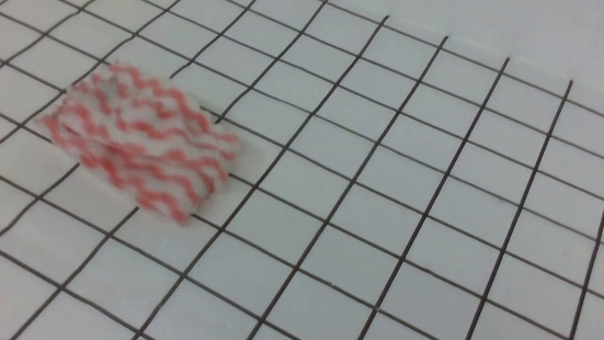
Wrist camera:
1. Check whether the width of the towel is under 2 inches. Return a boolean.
False
